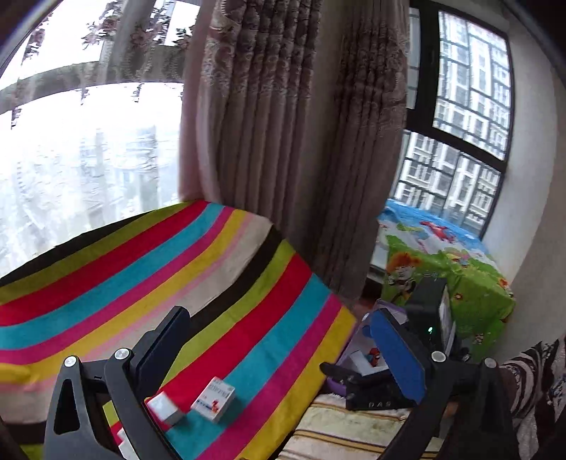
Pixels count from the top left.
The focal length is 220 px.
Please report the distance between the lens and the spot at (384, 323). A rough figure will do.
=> 9 centimeters.
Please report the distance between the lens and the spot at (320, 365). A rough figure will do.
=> 22 centimeters.
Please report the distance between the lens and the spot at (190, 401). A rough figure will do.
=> 27 centimeters.
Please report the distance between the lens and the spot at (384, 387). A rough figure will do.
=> 15 centimeters.
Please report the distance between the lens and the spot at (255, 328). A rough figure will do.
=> 44 centimeters.
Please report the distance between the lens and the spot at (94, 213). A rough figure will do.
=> 42 centimeters.
